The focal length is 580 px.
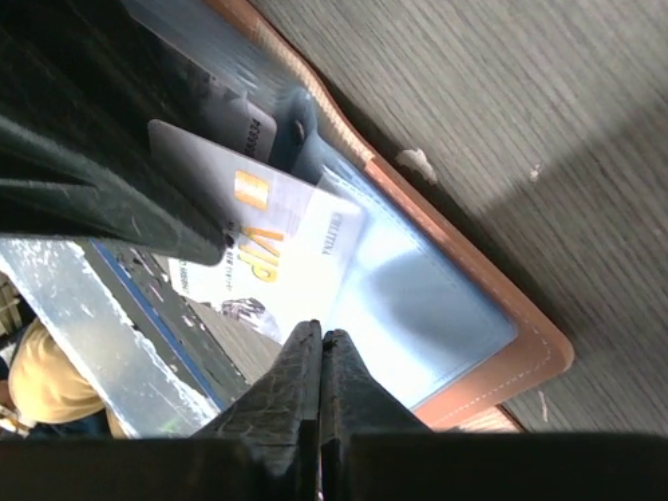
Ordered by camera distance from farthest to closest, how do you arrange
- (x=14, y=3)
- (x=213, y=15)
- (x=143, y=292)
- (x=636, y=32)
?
(x=143, y=292)
(x=213, y=15)
(x=14, y=3)
(x=636, y=32)

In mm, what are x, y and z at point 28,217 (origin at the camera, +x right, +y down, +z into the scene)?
(-74, -8, 140)

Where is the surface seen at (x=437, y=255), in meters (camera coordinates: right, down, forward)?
(0.021, 0.001, 0.119)

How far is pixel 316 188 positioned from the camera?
5.19 inches

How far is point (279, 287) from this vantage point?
0.162 m

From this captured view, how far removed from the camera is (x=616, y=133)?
0.088 meters

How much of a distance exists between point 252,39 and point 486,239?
0.069 m

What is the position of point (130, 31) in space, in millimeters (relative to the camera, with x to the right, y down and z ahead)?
(-44, -47, 125)

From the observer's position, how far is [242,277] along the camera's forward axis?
0.166 m

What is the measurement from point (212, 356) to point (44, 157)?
0.203m

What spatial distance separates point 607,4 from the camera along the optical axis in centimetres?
8.0

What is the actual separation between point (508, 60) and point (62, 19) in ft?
0.284

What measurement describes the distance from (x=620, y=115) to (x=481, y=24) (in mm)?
26

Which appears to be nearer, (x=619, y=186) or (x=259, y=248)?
(x=619, y=186)

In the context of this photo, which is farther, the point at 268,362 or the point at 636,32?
the point at 268,362

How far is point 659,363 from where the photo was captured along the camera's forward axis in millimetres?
105

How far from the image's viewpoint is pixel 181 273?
0.560 ft

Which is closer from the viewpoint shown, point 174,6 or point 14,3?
point 14,3

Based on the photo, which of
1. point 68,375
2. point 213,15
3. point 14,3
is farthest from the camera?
point 68,375

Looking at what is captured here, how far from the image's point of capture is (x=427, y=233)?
0.395 feet

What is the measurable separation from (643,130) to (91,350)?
1.896ft

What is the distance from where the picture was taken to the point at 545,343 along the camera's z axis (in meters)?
0.116

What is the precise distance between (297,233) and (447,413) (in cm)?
6.1
